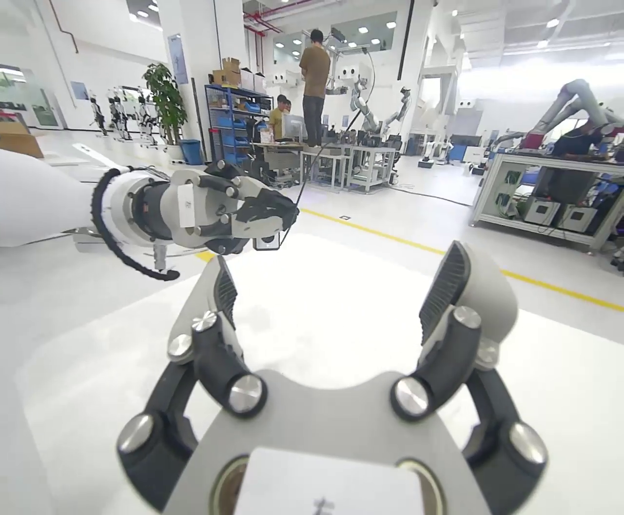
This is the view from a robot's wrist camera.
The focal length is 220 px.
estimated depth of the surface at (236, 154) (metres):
4.64
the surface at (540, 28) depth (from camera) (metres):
4.55
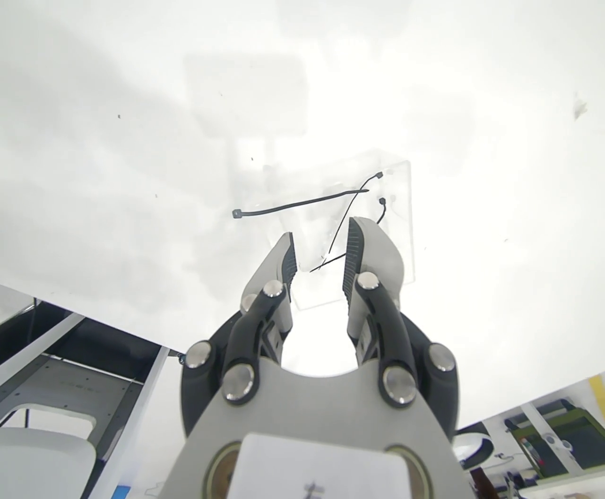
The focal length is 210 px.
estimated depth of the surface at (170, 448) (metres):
1.89
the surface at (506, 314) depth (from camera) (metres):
0.26
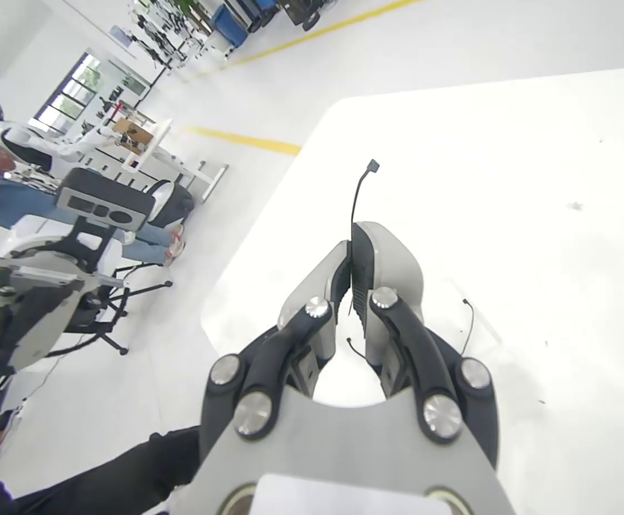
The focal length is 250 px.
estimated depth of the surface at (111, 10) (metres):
5.04
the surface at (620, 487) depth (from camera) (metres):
0.15
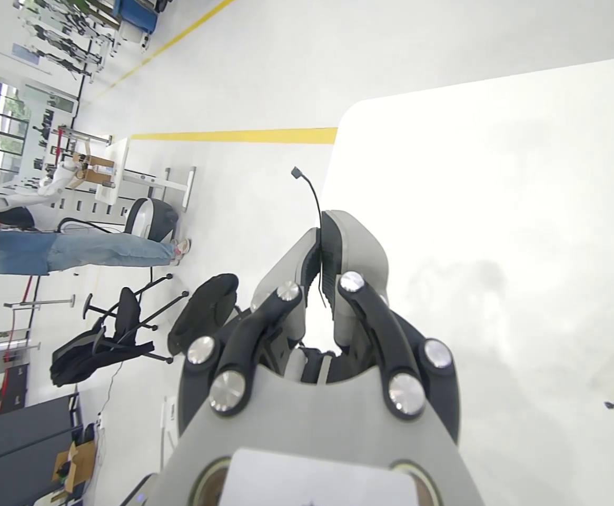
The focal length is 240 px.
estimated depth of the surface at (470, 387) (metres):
0.32
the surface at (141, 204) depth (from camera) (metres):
2.53
